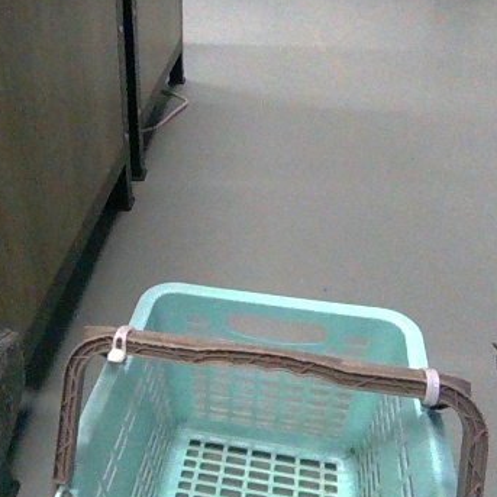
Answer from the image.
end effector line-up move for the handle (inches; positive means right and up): (5, -8)
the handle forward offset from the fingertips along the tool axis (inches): 7
